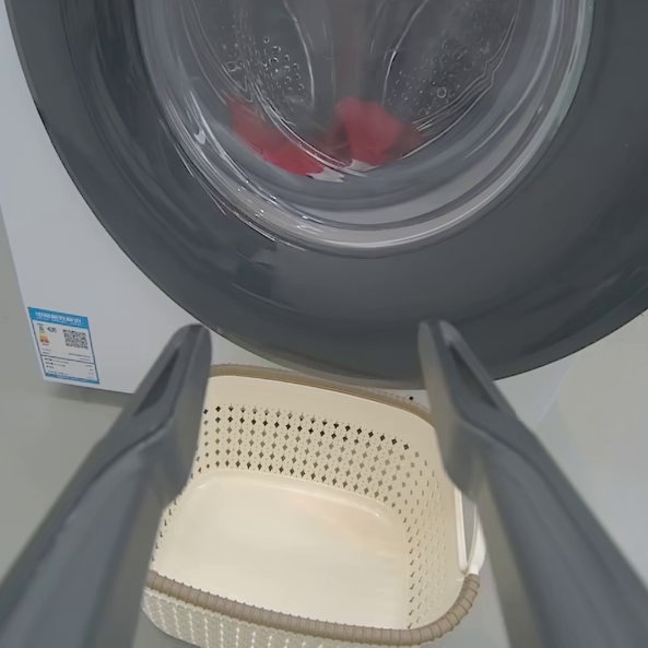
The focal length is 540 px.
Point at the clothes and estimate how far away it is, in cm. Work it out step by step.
Position in the image: (372, 130)
Opposite edges: (335, 109), (400, 155)
Size in pixels = √((400 - 335)² + (155 - 109)²) = 80 px
Physical size ≈ 7.3 cm
Depth = focal length × physical size / size in pixels = 540 × 7.3 / 80 = 49.3 cm
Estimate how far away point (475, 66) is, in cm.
42.6
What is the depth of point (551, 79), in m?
0.39
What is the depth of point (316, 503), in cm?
53.9
